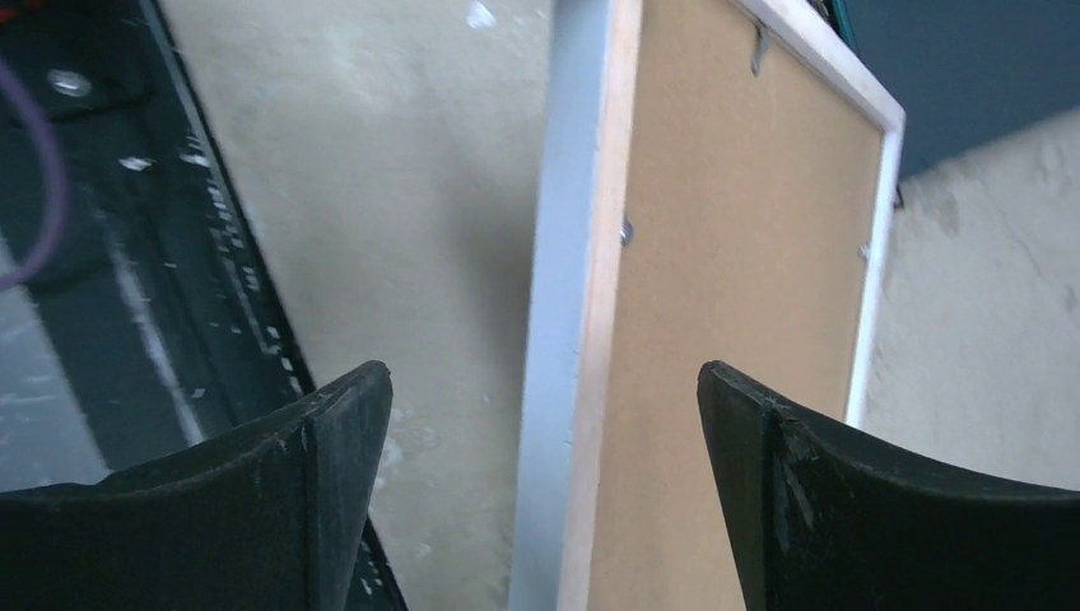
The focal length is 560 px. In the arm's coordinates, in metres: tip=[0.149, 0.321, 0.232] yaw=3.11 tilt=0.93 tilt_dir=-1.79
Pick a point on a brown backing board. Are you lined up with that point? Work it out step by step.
Brown backing board: pixel (755, 152)
Spot straight below the gripper: (544, 371)
Offset right in the picture ≈ 0.102 m
Offset up in the picture ≈ 0.083 m
Picture right, in the arm's axes = (cos(yaw), sin(yaw)) = (cos(3.11), sin(3.11)) = (-1.000, 0.032)
Picture up, in the arm's axes = (-sin(yaw), cos(yaw)) = (-0.032, -1.000)
Move = offset right · picture right + offset up · picture up = 0.102 · (-1.000, 0.032) + 0.083 · (-0.032, -1.000) = (-0.105, -0.080) m
Goal = tip + move = (0.149, 0.321) + (-0.105, -0.080) = (0.044, 0.241) m
Length of the move = √((-0.105)² + (-0.080)²) = 0.132 m
Lined up (within 0.02 m)? 0.132 ≥ 0.02, so no
